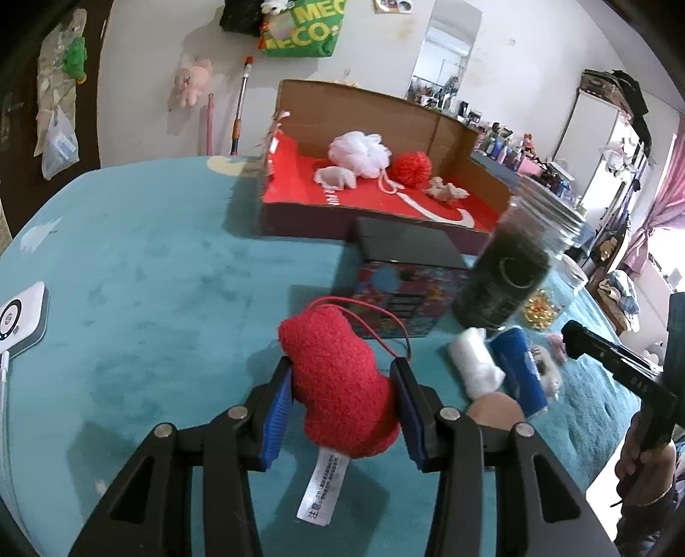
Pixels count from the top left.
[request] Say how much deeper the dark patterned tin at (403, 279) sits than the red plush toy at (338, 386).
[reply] ~3.9 cm.
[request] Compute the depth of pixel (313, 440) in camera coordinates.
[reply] ~9.3 cm.
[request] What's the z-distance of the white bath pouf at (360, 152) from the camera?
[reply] ~33.3 cm.
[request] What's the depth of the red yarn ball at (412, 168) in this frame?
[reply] ~37.5 cm.
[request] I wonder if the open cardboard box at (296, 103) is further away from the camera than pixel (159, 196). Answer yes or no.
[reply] Yes.
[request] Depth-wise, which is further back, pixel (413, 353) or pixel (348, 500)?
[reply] Pixel (413, 353).
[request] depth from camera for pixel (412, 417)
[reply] ~7.8 cm.
